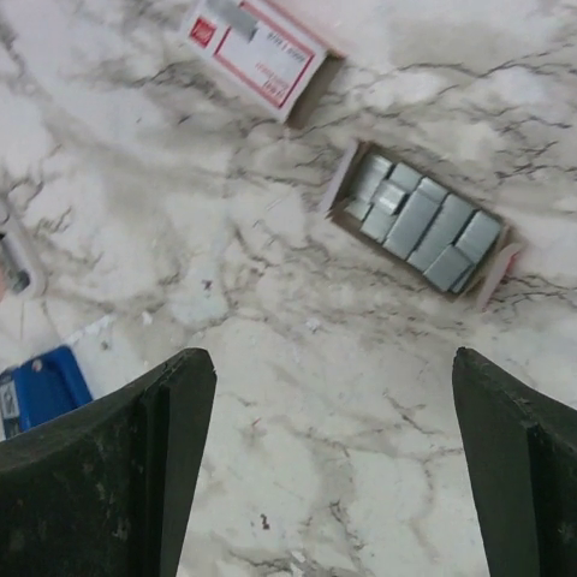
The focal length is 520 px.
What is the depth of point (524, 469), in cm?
8.7
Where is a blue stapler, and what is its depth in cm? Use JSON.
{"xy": [40, 387], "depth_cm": 29.4}
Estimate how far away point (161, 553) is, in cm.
10.9
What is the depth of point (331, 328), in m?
0.255
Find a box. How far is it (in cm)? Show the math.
Position in the image: (493, 267)
Endpoints: (338, 169), (503, 277)
Size in the image = √((503 - 338)² + (277 - 169)²) = 197 px
Physical size ≈ 8.3 cm
Depth = focal length × physical size / size in the image = 520 × 8.3 / 197 = 21.9 cm
